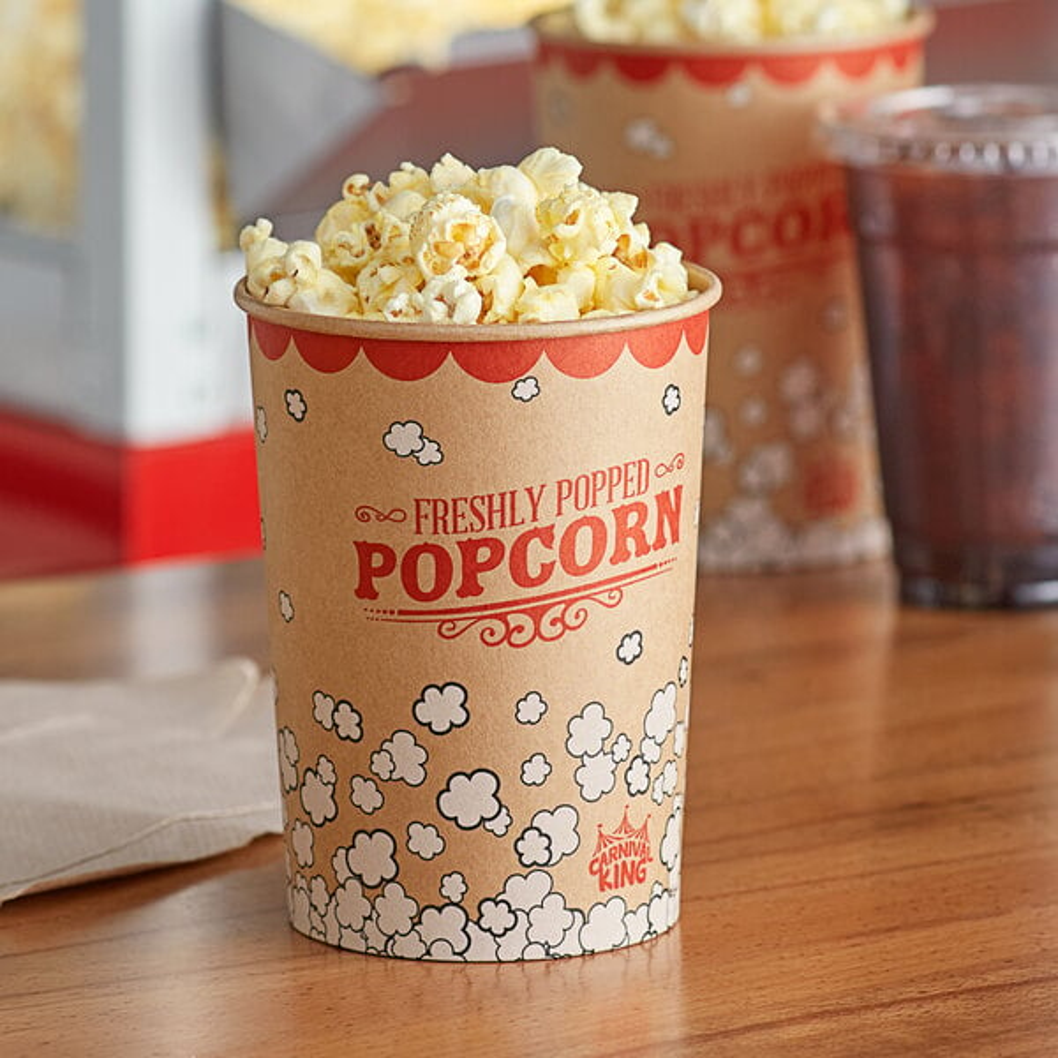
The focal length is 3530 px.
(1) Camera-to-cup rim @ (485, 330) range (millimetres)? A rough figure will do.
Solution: Looks like 822 millimeters.
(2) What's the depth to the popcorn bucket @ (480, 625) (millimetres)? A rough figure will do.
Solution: Maybe 848 millimeters.
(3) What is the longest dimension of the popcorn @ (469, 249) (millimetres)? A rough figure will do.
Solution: Best guess, 103 millimeters.
